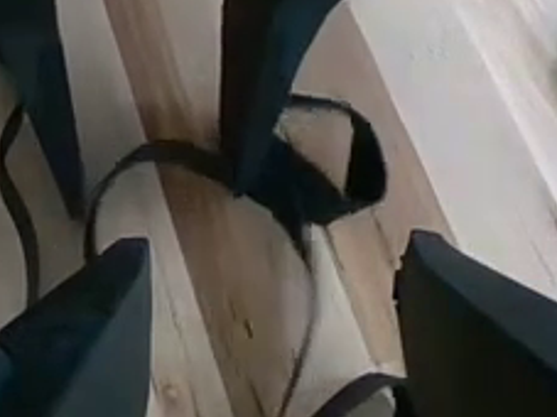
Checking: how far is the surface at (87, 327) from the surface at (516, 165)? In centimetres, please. 22.8 centimetres
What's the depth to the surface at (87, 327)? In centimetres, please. 7.6 centimetres
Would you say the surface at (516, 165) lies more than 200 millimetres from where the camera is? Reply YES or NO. YES
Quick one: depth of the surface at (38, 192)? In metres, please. 0.221 metres
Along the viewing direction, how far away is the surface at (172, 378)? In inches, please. 8.4 inches
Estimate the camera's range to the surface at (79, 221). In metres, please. 0.222 metres
